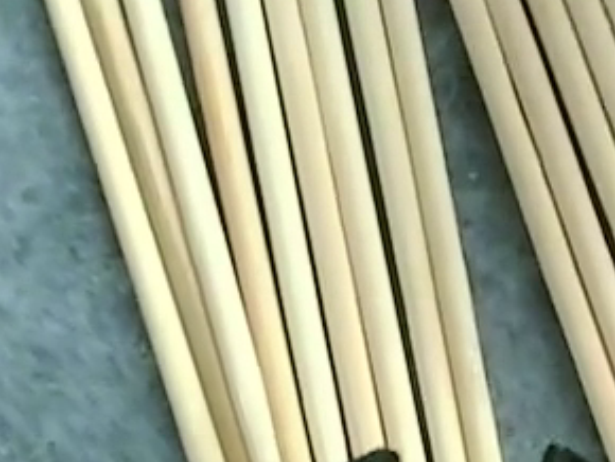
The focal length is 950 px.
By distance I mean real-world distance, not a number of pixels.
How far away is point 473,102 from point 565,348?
0.045 m

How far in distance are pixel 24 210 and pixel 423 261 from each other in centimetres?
6.7

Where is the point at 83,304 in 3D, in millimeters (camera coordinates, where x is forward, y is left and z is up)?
(167, 37, -12)

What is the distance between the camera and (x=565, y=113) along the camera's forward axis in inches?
6.26

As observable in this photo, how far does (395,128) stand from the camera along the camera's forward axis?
6.30 inches

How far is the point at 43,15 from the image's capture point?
17.2cm

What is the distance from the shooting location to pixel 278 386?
6.30 inches

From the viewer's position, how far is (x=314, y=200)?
161 millimetres

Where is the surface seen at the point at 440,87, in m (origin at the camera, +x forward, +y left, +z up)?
(0.164, -0.023, 0.025)

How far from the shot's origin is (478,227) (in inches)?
6.35

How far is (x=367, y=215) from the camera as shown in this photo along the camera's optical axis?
0.160 m

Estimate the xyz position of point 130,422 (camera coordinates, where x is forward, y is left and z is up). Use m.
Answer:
(0.164, 0.029, -0.032)

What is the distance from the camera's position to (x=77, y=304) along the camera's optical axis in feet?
0.548

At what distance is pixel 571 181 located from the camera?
0.156 m

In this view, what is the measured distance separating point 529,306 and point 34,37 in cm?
9.4

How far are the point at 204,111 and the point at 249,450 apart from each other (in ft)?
0.185

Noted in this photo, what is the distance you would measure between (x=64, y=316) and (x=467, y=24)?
3.27 inches

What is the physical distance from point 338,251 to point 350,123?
0.84 inches
